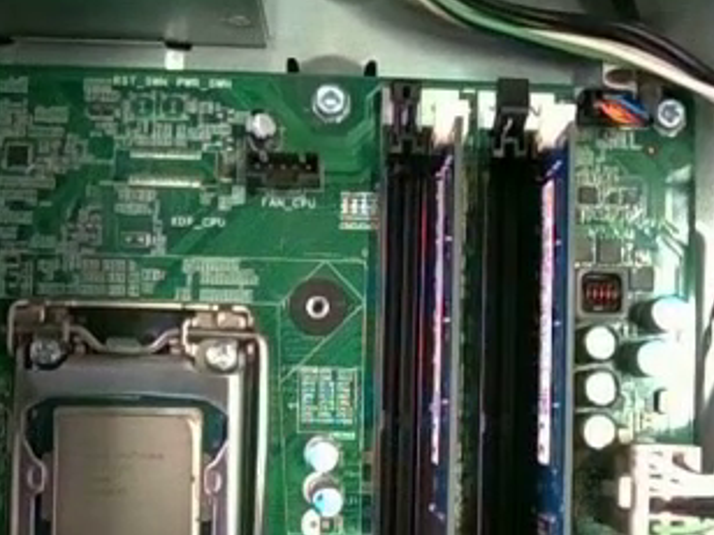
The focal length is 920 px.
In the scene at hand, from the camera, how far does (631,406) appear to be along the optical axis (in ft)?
0.608

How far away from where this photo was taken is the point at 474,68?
210 millimetres

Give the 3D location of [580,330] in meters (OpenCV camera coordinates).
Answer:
(0.045, 0.013, 0.185)

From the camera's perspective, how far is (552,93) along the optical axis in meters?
0.200

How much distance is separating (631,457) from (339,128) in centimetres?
9.0

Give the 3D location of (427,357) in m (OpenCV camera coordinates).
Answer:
(0.015, 0.019, 0.189)

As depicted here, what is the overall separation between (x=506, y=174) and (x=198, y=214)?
6.4cm

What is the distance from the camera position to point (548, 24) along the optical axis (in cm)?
19.8

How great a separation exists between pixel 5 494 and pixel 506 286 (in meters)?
0.110

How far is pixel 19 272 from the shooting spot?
19.4 centimetres

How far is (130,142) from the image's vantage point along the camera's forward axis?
198 mm

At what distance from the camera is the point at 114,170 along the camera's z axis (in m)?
0.197

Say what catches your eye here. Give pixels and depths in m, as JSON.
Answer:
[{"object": "motherboard", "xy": [170, 144], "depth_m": 0.198}]

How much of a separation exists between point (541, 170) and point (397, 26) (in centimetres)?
5.3

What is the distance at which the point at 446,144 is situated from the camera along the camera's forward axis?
0.189 metres
